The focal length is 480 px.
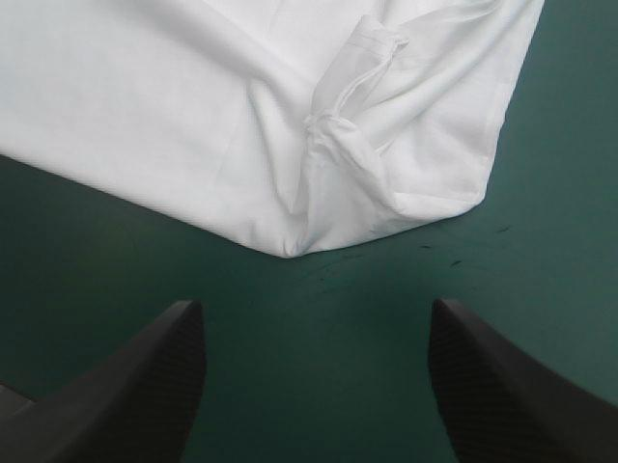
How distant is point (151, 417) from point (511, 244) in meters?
0.242

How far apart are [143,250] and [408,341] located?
18.2cm

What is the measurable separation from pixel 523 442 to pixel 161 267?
279 millimetres

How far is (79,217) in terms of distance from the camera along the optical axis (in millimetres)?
335

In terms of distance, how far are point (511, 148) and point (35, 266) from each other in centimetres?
32.5

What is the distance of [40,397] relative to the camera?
32.5 cm

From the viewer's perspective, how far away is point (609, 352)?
263mm

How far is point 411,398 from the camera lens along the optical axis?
0.279 meters

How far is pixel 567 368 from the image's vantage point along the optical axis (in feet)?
0.873

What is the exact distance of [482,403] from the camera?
9.0 centimetres

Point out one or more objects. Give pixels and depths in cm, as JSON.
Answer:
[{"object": "T-shirt", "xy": [192, 117], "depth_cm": 32.1}]

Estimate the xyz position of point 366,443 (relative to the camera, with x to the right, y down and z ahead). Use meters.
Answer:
(0.034, 0.137, 0.282)

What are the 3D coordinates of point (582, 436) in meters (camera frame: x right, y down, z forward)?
(0.037, 0.030, 0.064)

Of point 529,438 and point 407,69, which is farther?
point 407,69

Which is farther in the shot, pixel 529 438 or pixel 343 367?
pixel 343 367

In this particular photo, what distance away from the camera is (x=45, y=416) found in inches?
2.80

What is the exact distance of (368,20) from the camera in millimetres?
309
